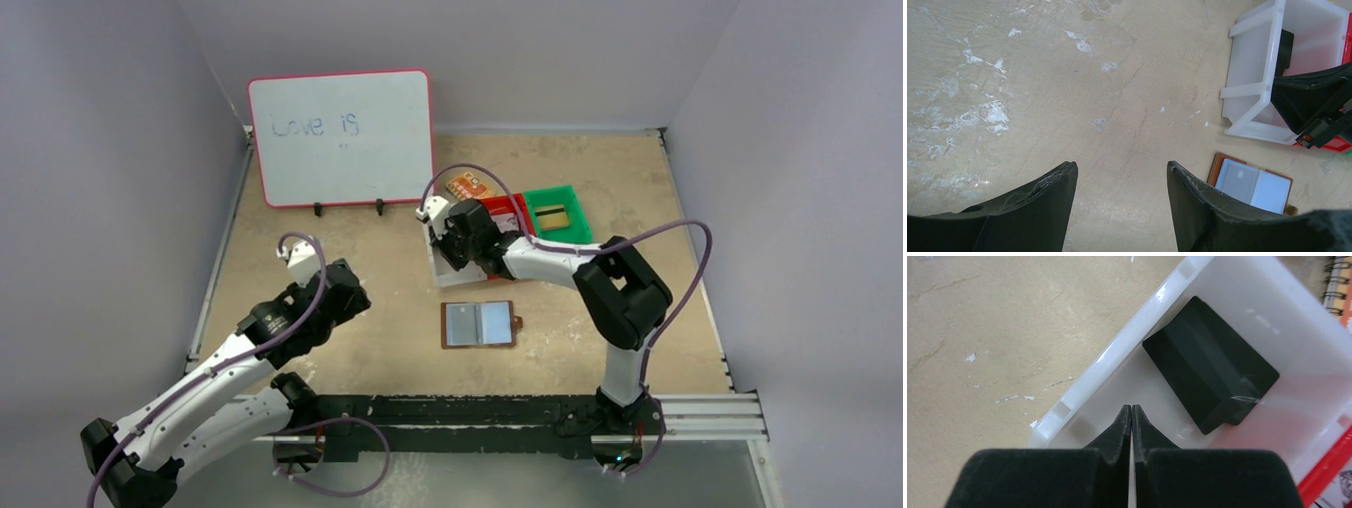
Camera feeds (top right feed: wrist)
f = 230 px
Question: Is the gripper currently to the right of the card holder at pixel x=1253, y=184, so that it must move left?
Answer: no

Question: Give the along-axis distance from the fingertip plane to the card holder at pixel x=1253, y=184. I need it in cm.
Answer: 8.6

